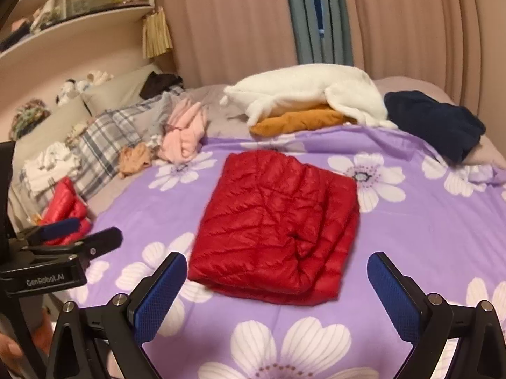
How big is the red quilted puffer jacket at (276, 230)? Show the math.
Physical span ≈ 21.8 cm
Edge pixels: (257, 299), (297, 160)
Span in the image = √((297 - 257)² + (299 - 160)²) = 145 px
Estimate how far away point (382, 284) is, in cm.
9.5
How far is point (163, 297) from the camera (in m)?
0.082
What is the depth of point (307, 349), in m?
0.228
